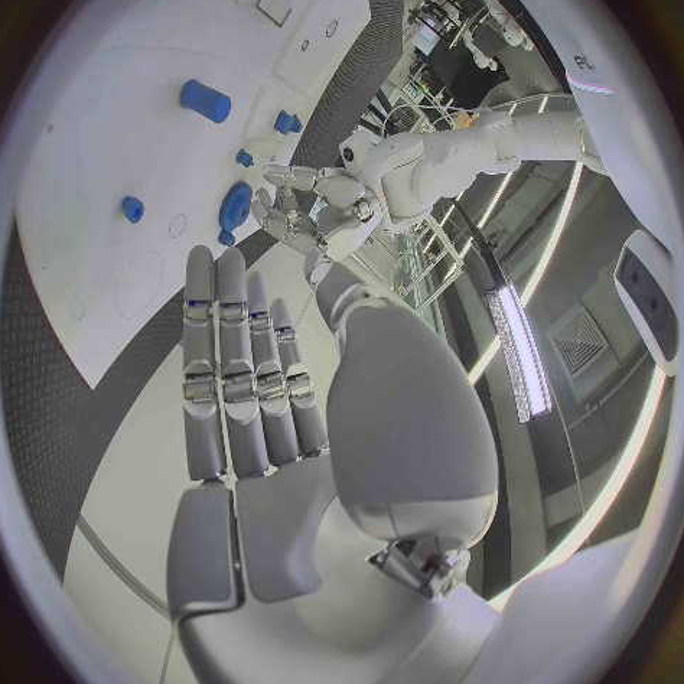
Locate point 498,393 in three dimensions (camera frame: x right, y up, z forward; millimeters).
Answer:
(1527, -401, 1533)

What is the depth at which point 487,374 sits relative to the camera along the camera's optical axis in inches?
67.09

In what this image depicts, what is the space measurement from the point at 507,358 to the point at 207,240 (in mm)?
756

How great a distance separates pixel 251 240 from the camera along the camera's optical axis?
1.274ft

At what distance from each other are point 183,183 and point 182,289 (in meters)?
0.151

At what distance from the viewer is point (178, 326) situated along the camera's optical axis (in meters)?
0.259

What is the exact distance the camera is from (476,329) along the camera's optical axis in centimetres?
209.6

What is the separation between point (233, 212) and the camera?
0.220 metres

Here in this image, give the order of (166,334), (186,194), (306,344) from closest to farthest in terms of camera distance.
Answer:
(186,194)
(166,334)
(306,344)

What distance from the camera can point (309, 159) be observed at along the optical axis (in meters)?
0.397

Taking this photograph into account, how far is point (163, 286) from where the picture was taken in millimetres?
176

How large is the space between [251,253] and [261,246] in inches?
1.88

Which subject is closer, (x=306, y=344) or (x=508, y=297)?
(x=508, y=297)

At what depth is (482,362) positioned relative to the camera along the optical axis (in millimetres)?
1425

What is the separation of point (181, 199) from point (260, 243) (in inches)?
13.32

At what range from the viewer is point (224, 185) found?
187 mm

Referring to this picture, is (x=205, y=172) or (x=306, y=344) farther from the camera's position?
(x=306, y=344)

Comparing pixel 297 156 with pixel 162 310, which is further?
pixel 297 156

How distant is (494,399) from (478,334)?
739 mm

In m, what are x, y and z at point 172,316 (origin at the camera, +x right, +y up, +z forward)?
(-0.259, 0.031, 0.231)

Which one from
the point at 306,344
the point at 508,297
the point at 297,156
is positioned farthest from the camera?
the point at 306,344

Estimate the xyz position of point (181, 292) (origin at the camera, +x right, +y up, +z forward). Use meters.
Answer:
(-0.240, 0.059, 0.229)

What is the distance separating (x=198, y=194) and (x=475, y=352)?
2.525m
